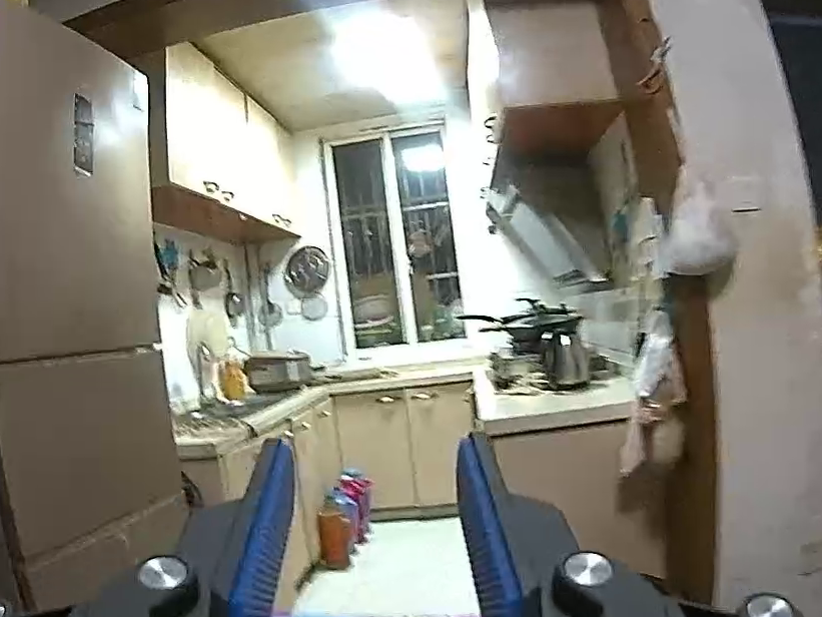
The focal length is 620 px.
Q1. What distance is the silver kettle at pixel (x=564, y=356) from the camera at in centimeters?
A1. 204.5 cm

